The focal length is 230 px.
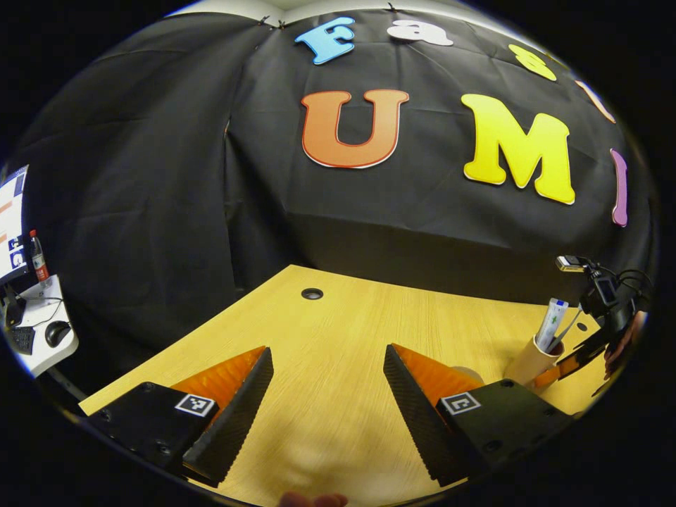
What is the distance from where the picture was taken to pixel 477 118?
37.8 centimetres

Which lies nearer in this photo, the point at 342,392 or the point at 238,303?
the point at 342,392

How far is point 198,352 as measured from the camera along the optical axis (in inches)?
10.01

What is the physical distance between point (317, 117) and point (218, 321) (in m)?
0.621

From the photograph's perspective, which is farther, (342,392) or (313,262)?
(313,262)

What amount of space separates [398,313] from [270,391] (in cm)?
30.9

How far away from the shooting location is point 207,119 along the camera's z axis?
0.464 meters

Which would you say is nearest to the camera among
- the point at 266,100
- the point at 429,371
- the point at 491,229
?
the point at 429,371

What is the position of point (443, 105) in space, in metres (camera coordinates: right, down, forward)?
(0.281, -0.444, 0.413)

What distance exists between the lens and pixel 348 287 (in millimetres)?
533

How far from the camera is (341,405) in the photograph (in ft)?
0.675

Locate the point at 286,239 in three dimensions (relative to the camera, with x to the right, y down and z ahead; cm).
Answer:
(-14.9, -4.8, 63.7)

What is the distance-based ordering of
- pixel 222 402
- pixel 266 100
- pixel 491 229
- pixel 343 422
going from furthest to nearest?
1. pixel 266 100
2. pixel 491 229
3. pixel 343 422
4. pixel 222 402

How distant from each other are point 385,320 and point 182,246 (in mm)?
552

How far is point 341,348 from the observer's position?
312mm

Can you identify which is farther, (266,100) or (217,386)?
(266,100)

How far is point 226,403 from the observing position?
0.070 meters

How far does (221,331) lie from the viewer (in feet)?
1.035

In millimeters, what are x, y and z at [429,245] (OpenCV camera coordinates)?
(219, -22, 499)

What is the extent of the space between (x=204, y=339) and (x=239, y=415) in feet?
0.925

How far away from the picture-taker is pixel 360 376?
0.256 meters

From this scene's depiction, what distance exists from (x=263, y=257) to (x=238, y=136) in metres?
0.440

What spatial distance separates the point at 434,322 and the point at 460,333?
0.064 metres
